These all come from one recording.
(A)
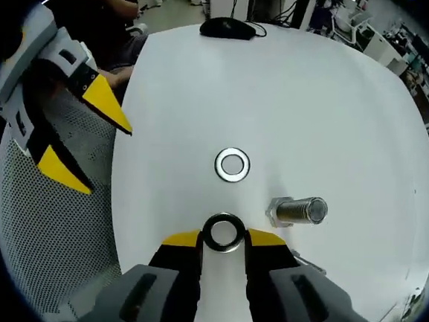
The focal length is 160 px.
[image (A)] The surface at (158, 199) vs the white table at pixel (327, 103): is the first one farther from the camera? nope
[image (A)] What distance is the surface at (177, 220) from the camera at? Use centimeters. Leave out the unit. 14.8
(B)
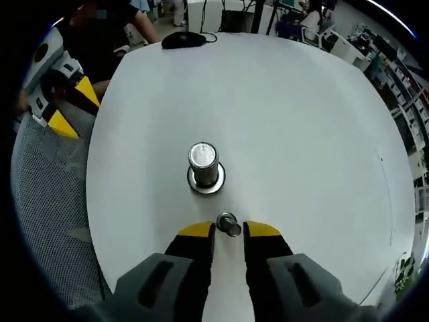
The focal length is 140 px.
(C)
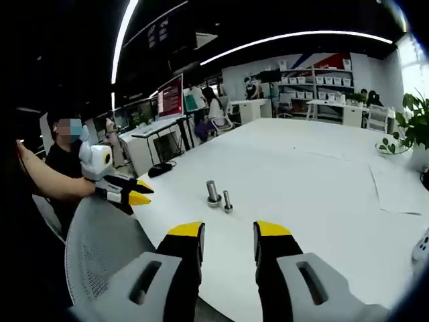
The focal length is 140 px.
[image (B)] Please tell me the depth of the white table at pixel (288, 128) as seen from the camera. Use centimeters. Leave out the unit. 17.9
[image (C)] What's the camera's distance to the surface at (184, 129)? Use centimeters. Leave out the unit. 91.5
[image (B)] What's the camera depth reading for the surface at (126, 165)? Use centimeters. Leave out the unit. 14.6
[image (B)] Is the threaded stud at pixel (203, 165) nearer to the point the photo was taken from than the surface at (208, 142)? yep
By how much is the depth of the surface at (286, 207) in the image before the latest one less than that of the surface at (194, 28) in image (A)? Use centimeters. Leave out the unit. 12.7
